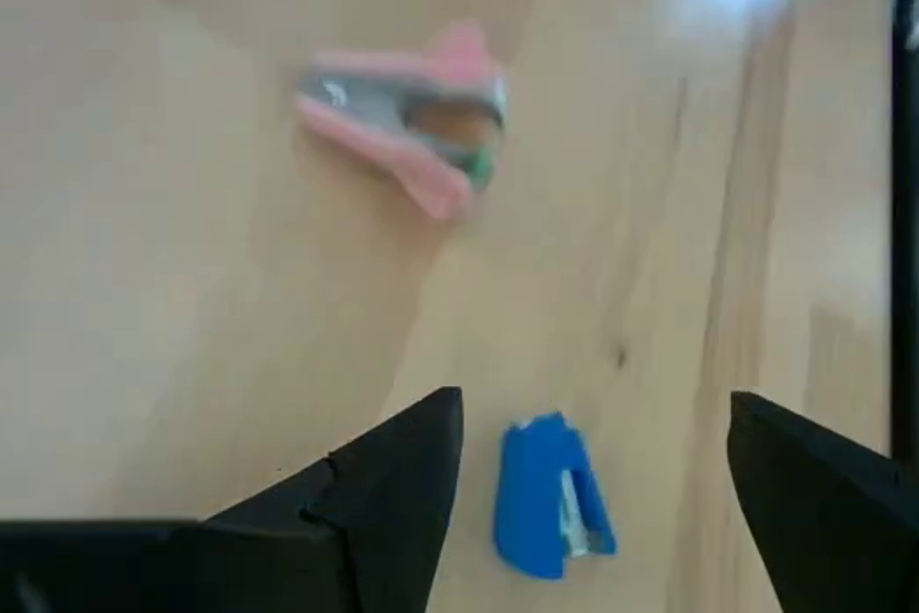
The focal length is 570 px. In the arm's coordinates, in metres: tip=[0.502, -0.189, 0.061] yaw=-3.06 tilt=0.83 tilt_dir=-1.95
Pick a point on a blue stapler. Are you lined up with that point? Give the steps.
Blue stapler: pixel (550, 504)
Where the gripper would land, going straight down: (491, 449)
Error right in the picture ≈ 0.014 m
Error up in the picture ≈ -0.014 m
Picture right, in the arm's axes = (cos(yaw), sin(yaw)) = (cos(-3.06), sin(-3.06)) = (-0.997, -0.082)
Picture up, in the arm's axes = (-sin(yaw), cos(yaw)) = (0.082, -0.997)
Move = error right × picture right + error up × picture up = 0.014 × (-0.997, -0.082) + (-0.014) × (0.082, -0.997) = (-0.015, 0.013) m
Goal = tip + move = (0.502, -0.189) + (-0.015, 0.013) = (0.487, -0.176) m
Distance to move = √((-0.015)² + 0.013²) = 0.01985 m
Lined up (within 0.02 m)? 0.01985 < 0.02, so yes
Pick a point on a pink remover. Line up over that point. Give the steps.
Pink remover: pixel (403, 113)
Where the gripper would land, going straight down: (491, 449)
Error right in the picture ≈ -0.036 m
Error up in the picture ≈ 0.092 m
Picture right, in the arm's axes = (cos(yaw), sin(yaw)) = (cos(-3.06), sin(-3.06)) = (-0.997, -0.082)
Picture up, in the arm's axes = (-sin(yaw), cos(yaw)) = (0.082, -0.997)
Move = error right × picture right + error up × picture up = -0.036 × (-0.997, -0.082) + 0.092 × (0.082, -0.997) = (0.043, -0.089) m
Goal = tip + move = (0.502, -0.189) + (0.043, -0.089) = (0.545, -0.278) m
Distance to move = √(0.043² + (-0.089)²) = 0.099 m
Lined up already (within 0.02 m)? 0.099 ≥ 0.02, so no
